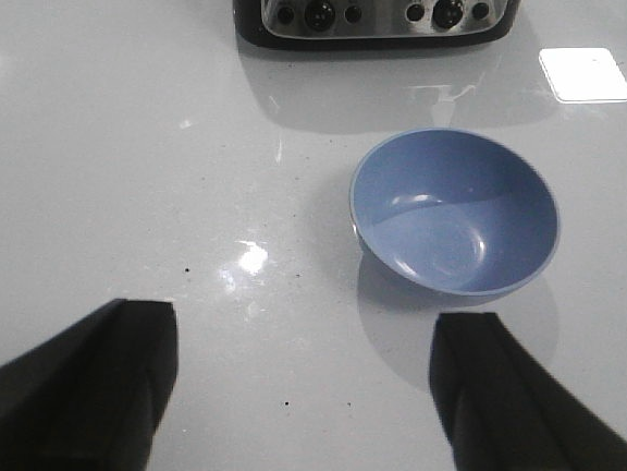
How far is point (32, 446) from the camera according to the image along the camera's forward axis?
7.2 centimetres

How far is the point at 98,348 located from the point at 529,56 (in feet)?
1.737

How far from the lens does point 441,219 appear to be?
0.402 metres

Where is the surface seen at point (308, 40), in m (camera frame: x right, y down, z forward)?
(-0.004, -0.177, 0.484)

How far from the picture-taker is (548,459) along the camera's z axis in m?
0.072

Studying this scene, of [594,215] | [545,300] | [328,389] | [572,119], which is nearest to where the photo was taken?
[328,389]

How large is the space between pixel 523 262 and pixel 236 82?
0.968 feet

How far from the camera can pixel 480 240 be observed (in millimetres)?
393

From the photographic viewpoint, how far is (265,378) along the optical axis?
0.335 m

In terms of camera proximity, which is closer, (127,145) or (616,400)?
(616,400)

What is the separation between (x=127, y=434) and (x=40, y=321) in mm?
311

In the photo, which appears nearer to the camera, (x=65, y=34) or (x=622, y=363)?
(x=622, y=363)

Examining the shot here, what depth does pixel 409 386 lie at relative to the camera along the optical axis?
0.335 m

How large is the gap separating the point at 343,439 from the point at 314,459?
0.020 m

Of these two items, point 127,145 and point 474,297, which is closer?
point 474,297

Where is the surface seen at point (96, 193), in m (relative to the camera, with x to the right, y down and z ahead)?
(-0.167, -0.032, 0.412)

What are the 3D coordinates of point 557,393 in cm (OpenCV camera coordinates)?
(3.8, 2.4, 8.4)

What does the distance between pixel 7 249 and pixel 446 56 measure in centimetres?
41.4

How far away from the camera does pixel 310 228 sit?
15.74 inches

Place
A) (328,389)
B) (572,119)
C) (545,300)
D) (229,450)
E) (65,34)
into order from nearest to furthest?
(229,450) < (328,389) < (545,300) < (572,119) < (65,34)

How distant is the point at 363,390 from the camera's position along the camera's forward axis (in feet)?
1.091

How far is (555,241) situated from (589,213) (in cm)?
11.0

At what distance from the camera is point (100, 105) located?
1.528 ft
